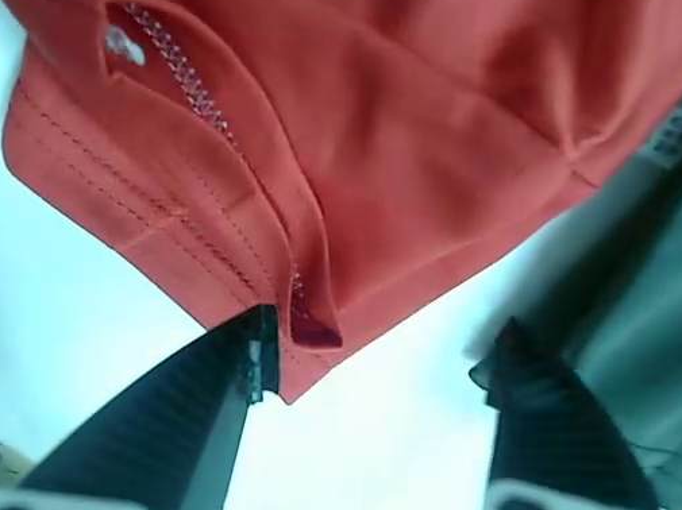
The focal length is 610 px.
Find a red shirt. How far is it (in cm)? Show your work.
Location: (381, 119)
Edges: (6, 159), (625, 159)
Size in the image = 625 - 6 = 619 px
Physical size ≈ 15.2 cm
Depth = focal length × physical size / size in the image = 610 × 15.2 / 619 = 15.0 cm
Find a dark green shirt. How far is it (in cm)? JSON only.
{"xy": [665, 348], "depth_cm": 14.9}
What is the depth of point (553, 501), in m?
0.079
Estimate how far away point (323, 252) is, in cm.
14.8
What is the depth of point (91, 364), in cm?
18.0
